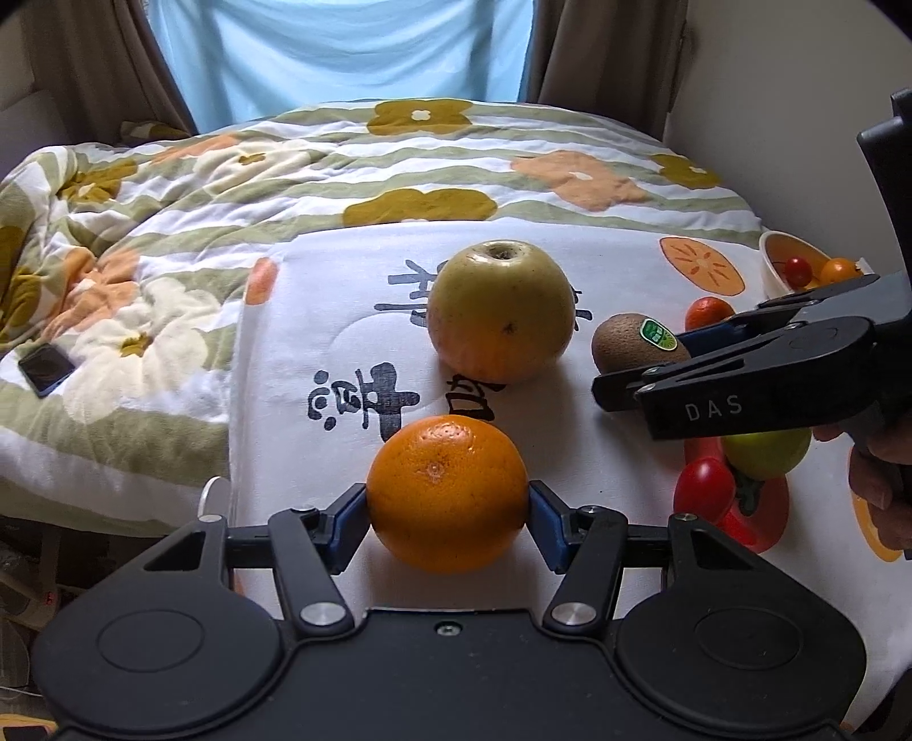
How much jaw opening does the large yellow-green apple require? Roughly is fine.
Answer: 0.07 m
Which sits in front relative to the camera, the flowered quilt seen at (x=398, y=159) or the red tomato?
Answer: the red tomato
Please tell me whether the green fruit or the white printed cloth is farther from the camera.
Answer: the white printed cloth
